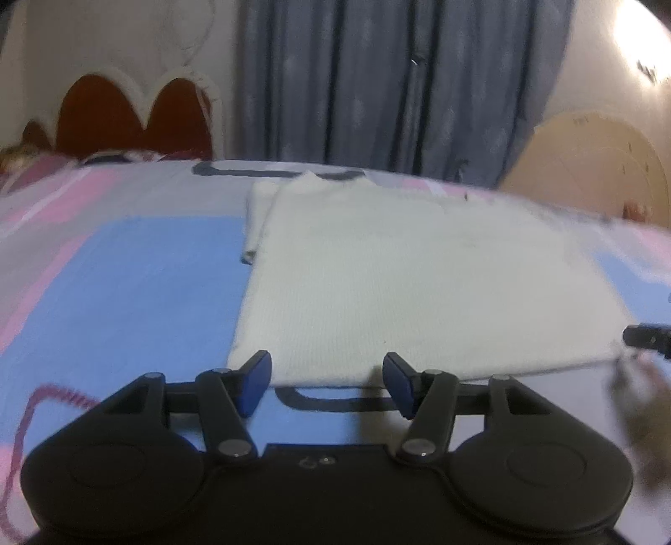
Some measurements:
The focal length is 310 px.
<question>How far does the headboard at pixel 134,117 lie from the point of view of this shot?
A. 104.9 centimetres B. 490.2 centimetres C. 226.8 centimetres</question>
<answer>A</answer>
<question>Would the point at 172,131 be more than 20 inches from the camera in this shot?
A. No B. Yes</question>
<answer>B</answer>
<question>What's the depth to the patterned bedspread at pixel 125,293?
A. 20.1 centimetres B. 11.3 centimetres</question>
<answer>A</answer>
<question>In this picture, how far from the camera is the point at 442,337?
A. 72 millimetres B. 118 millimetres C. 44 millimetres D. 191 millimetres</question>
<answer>D</answer>
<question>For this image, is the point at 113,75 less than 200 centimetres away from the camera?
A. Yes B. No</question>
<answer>A</answer>
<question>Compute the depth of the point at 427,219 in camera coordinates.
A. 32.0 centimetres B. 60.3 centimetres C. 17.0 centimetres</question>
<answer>A</answer>
